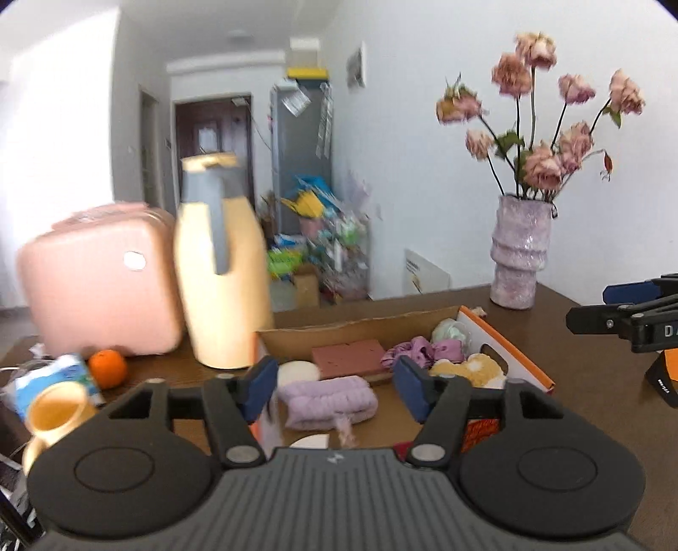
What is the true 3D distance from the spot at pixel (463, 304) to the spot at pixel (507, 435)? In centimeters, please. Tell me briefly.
Straight line: 64.9 cm.

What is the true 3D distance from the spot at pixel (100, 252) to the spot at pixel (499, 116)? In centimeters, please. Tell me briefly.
Straight line: 109.8 cm.

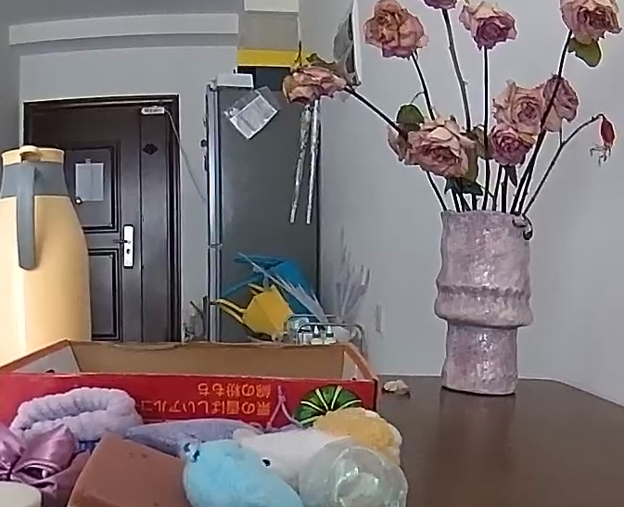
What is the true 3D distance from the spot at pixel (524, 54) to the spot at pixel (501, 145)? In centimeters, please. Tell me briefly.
Straight line: 50.5 cm.

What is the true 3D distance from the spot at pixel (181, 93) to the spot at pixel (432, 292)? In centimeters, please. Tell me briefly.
Straight line: 379.2 cm.

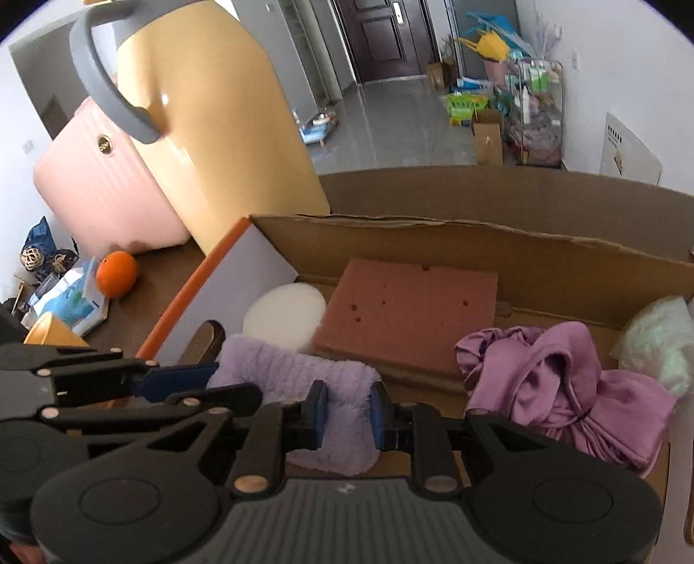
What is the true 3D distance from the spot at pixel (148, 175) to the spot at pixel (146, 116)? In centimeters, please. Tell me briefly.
Straight line: 14.7 cm.

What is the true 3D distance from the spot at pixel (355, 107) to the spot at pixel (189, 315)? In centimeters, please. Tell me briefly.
Straight line: 357.8 cm.

